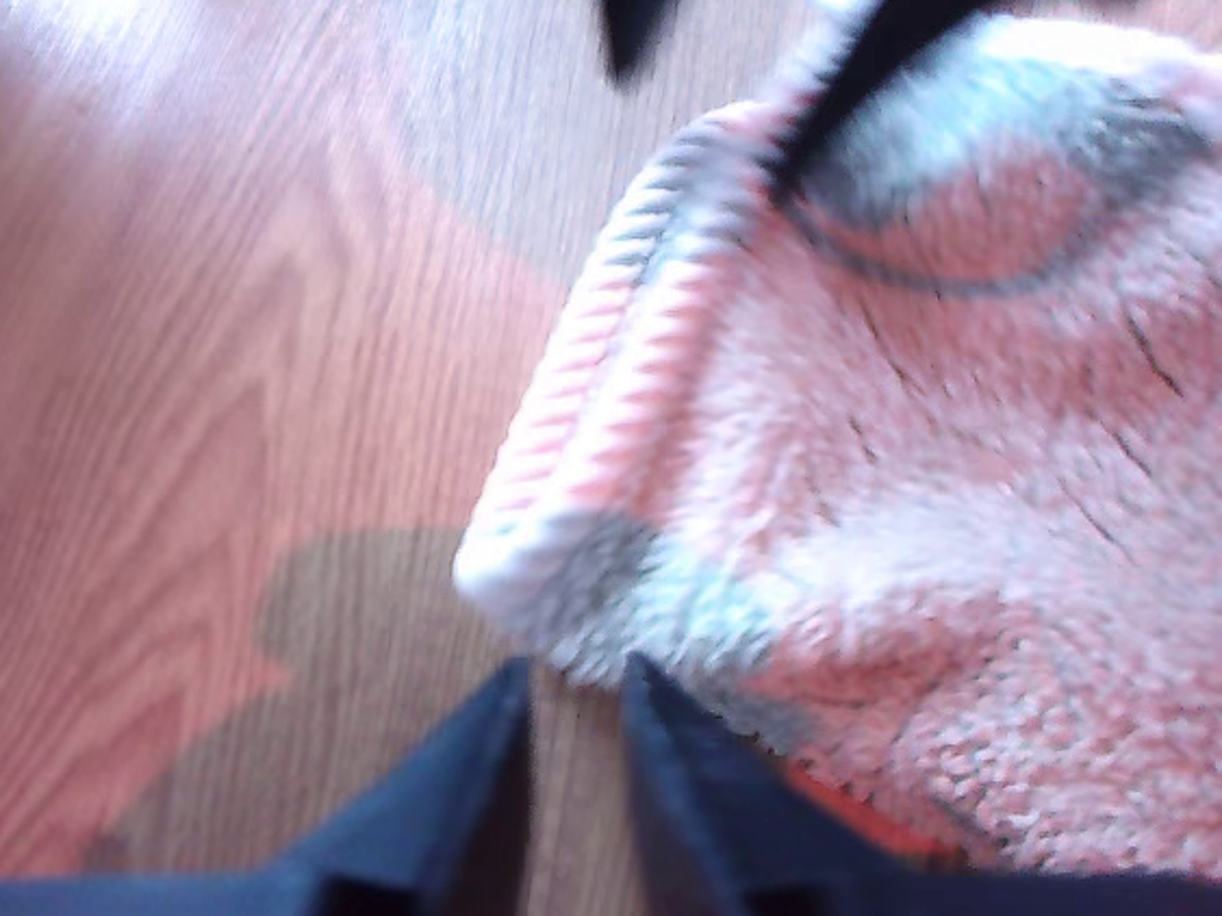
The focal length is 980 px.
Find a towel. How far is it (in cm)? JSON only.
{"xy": [919, 593], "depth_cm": 16.5}
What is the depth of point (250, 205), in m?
0.253
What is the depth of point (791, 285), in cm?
18.9
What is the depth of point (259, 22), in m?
0.276
